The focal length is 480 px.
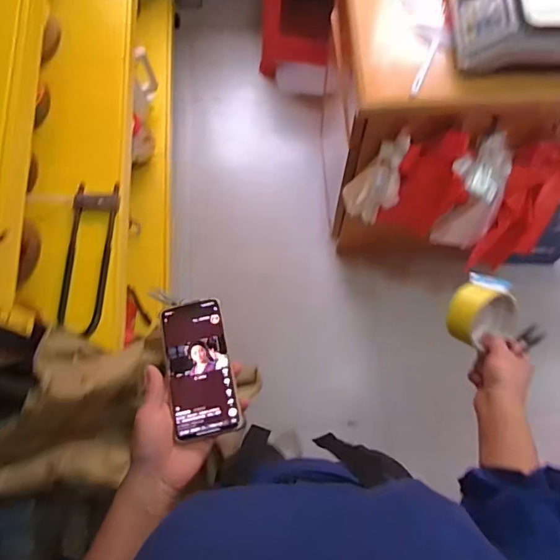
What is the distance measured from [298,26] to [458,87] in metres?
1.05

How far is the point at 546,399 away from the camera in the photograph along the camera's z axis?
5.498ft

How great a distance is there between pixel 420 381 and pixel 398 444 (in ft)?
0.67

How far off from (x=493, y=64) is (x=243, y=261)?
44.63 inches

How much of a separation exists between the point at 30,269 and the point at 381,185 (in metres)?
0.79

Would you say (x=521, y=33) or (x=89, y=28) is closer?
(x=521, y=33)

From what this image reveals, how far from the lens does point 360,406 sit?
1529mm

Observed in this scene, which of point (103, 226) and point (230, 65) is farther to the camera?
point (230, 65)

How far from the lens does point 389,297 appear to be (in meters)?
1.59

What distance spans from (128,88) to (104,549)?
1074mm

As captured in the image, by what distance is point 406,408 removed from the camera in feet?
4.85

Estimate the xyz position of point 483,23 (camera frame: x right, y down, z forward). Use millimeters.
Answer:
(363, -458, 857)

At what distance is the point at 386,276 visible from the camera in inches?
63.09

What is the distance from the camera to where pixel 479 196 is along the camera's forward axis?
1.06 metres

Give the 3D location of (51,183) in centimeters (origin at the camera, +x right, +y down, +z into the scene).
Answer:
(-53.1, -22.4, 111.9)

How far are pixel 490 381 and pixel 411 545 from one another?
25.9cm

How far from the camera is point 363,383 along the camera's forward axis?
1.57 metres

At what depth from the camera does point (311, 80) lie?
1.90 meters

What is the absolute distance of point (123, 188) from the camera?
3.615ft

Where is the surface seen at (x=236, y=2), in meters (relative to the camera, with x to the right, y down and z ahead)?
(-0.208, -1.345, 2.325)

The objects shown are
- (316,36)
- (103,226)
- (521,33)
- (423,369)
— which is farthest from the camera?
(316,36)

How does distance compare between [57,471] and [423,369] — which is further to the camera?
[423,369]

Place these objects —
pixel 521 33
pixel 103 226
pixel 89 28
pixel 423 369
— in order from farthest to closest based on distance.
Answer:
pixel 423 369, pixel 89 28, pixel 103 226, pixel 521 33
